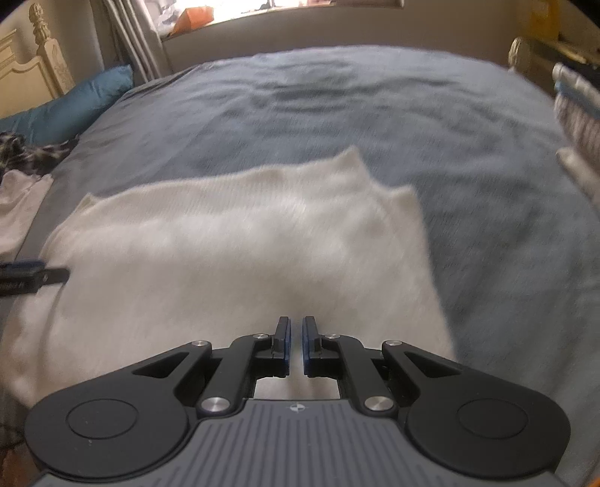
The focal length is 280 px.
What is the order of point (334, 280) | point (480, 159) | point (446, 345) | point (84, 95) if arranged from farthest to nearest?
1. point (84, 95)
2. point (480, 159)
3. point (334, 280)
4. point (446, 345)

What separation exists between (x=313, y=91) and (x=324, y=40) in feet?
3.693

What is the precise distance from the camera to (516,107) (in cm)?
38.3

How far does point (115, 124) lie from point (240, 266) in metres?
0.711

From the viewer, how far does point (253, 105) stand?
1.481 ft

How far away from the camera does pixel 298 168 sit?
0.271m

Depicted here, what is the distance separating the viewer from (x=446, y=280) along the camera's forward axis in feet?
0.662

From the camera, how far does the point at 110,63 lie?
42.28 inches

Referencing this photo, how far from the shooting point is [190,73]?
0.760 m

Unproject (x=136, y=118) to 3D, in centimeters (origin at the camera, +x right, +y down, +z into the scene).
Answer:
(-41.2, -35.4, 56.3)

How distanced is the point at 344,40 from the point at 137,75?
1174 mm

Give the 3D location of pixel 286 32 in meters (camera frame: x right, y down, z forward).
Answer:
(-0.064, -1.234, 1.165)

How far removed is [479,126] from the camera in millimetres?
333

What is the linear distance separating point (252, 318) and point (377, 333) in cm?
8.0

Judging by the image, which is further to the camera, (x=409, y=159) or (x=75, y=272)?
(x=409, y=159)

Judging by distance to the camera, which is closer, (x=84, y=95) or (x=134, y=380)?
(x=134, y=380)

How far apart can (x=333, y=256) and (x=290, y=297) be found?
0.138ft

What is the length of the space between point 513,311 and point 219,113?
52.3 cm

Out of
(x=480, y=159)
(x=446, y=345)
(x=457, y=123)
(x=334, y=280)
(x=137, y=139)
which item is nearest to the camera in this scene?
(x=446, y=345)

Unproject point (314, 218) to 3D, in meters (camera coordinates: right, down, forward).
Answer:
(0.013, -0.031, 0.222)

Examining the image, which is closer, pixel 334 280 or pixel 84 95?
pixel 334 280

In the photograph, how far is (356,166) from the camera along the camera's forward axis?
249 mm

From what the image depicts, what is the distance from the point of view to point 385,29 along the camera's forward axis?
3.454ft
